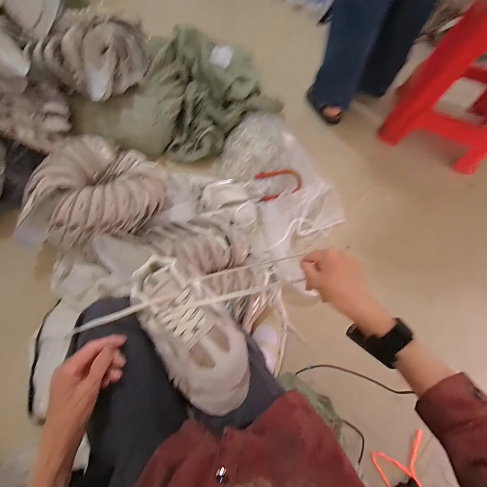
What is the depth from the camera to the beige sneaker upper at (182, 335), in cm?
42.6
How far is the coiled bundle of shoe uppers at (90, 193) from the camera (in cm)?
84.4
